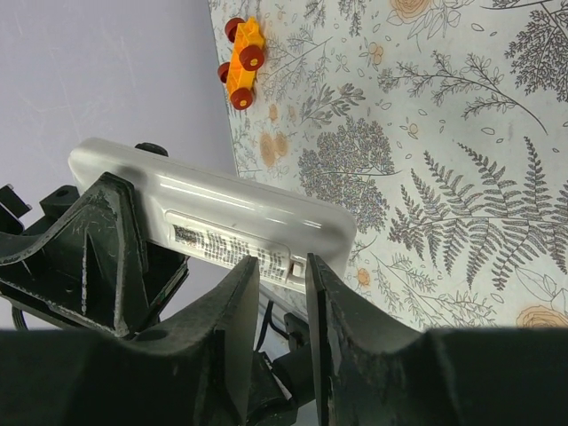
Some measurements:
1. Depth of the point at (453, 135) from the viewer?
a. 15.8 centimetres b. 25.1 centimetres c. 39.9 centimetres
b
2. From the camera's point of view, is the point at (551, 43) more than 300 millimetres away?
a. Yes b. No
b
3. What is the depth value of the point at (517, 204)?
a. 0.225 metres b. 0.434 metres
a
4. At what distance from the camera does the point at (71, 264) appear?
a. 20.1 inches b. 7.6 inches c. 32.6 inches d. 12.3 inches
b
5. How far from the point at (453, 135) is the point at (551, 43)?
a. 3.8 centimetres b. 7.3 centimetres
b
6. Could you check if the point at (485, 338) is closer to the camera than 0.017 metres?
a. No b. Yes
a
